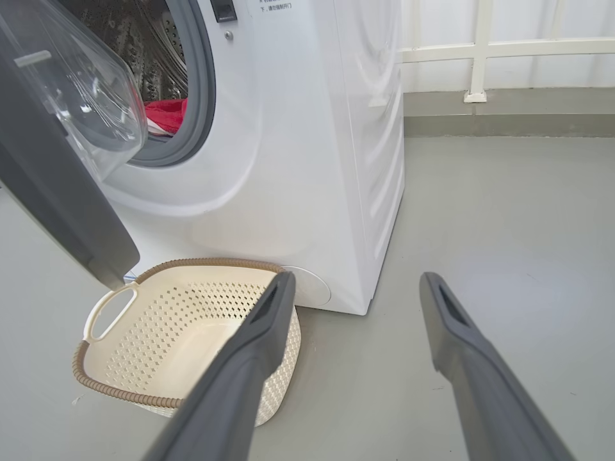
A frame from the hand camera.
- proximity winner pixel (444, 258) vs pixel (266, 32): pixel (266, 32)
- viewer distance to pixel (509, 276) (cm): 51.5
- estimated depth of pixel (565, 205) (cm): 61.3
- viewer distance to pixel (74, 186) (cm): 20.7
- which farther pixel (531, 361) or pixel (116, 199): pixel (116, 199)
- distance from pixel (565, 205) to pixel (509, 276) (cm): 26.1
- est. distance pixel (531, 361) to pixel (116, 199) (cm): 66.0
